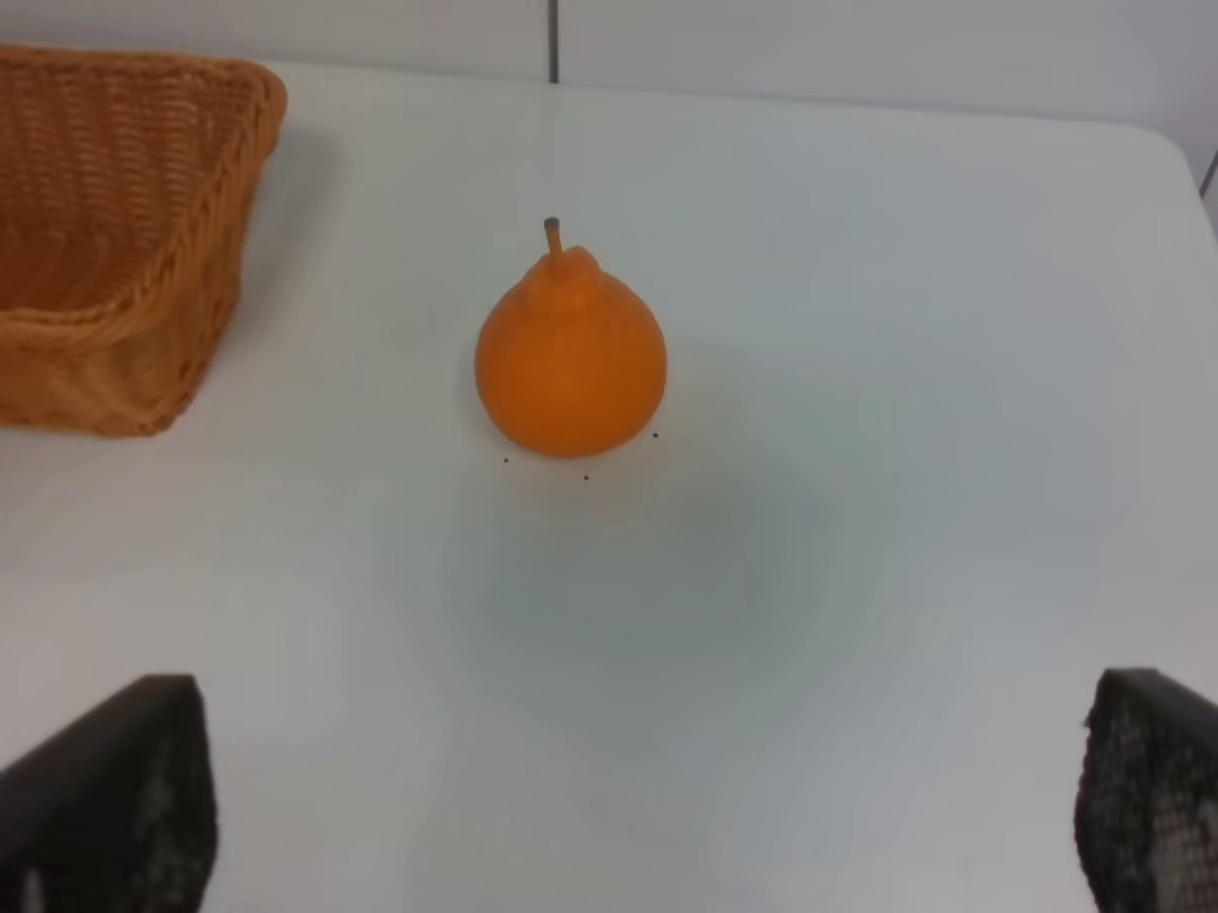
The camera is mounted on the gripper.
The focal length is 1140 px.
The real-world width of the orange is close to 0.080m.
